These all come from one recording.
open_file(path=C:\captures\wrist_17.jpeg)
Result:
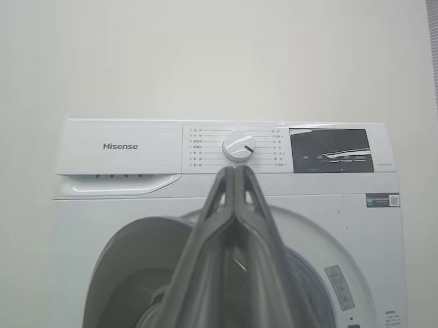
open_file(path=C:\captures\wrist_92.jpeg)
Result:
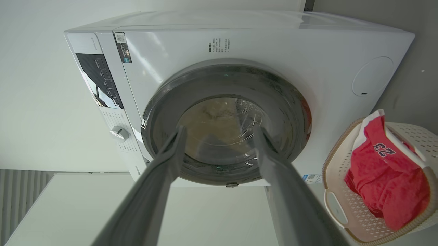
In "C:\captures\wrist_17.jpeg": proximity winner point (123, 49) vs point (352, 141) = point (352, 141)
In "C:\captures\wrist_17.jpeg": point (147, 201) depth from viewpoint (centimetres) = 47.3
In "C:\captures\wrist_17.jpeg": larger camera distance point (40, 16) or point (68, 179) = point (40, 16)
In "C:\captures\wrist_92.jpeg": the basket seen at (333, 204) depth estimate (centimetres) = 50.2
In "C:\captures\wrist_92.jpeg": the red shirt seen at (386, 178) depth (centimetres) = 37.7
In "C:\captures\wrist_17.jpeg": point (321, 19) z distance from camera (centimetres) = 113.4
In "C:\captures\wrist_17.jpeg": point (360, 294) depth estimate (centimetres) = 47.9
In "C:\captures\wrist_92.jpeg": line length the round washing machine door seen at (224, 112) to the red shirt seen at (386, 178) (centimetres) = 42.9
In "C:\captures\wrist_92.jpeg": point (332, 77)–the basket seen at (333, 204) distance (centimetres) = 38.2
